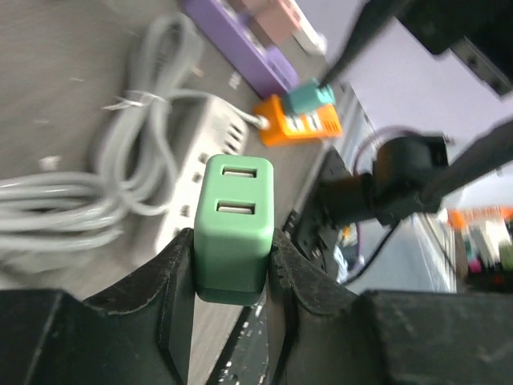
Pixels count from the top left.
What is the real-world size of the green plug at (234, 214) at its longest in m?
0.054 m
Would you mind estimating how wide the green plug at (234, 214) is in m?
0.025 m
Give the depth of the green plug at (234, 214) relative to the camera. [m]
0.112 m
